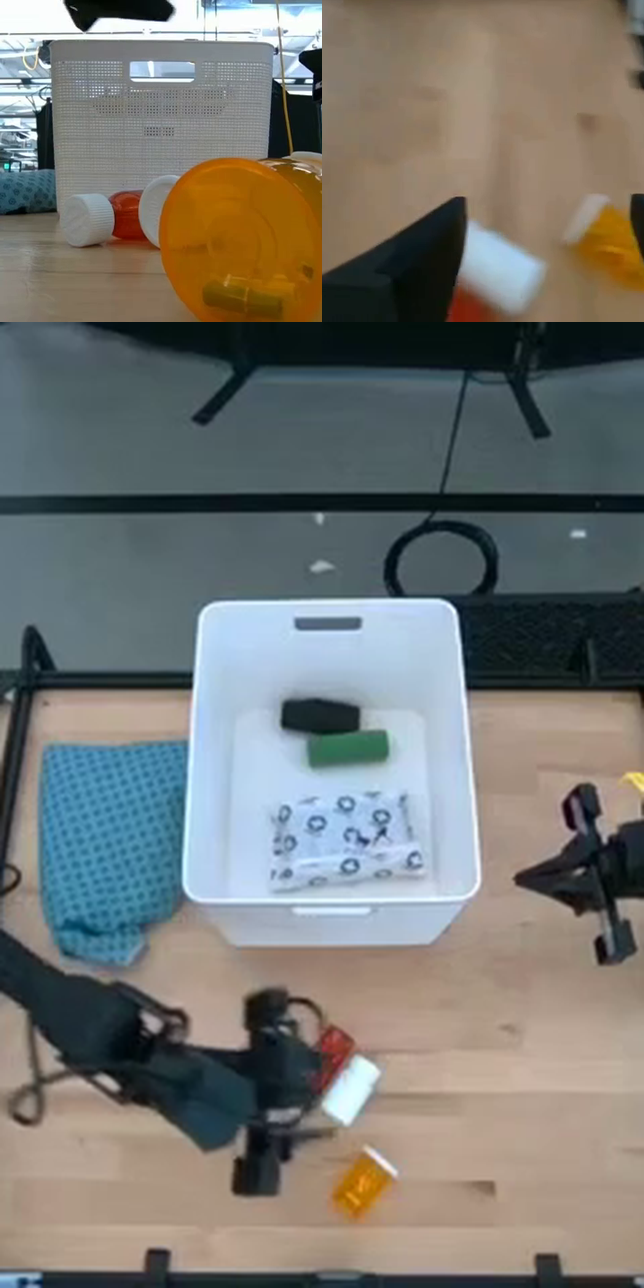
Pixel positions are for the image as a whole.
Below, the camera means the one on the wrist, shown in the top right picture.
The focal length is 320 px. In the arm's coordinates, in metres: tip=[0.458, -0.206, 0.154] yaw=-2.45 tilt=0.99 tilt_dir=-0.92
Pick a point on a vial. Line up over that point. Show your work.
Vial: pixel (612, 244)
Spot straight below the gripper: (520, 291)
Offset right in the image ≈ 0.069 m
Offset up in the image ≈ 0.033 m
Image right, in the arm's axes = (cos(yaw), sin(yaw)) = (cos(-2.45), sin(-2.45)) = (-0.770, -0.638)
Image up, in the arm's axes = (-sin(yaw), cos(yaw)) = (0.638, -0.770)
Move = offset right * image right + offset up * image up = 0.069 * (-0.770, -0.638) + 0.033 * (0.638, -0.770) = (-0.032, -0.069) m
New position = tip + move = (0.458, -0.206) + (-0.032, -0.069) = (0.426, -0.275) m
Distance to move = sqrt((-0.032)^2 + (-0.069)^2) = 0.076 m
Already lined up (within 0.02 m)? 0.076 >= 0.02, so no
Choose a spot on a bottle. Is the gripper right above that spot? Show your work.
Bottle: pixel (498, 270)
Spot straight below the gripper: (520, 291)
Offset right in the image ≈ -0.016 m
Offset up in the image ≈ 0.014 m
Image right, in the arm's axes = (cos(yaw), sin(yaw)) = (cos(-2.45), sin(-2.45)) = (-0.770, -0.638)
Image up, in the arm's axes = (-sin(yaw), cos(yaw)) = (0.638, -0.770)
Move = offset right * image right + offset up * image up = -0.016 * (-0.770, -0.638) + 0.014 * (0.638, -0.770) = (0.021, -0.001) m
New position = tip + move = (0.458, -0.206) + (0.021, -0.001) = (0.479, -0.207) m
Distance to move = sqrt(0.021^2 + (-0.001)^2) = 0.021 m
Lined up (within 0.02 m)? 0.021 >= 0.02, so no
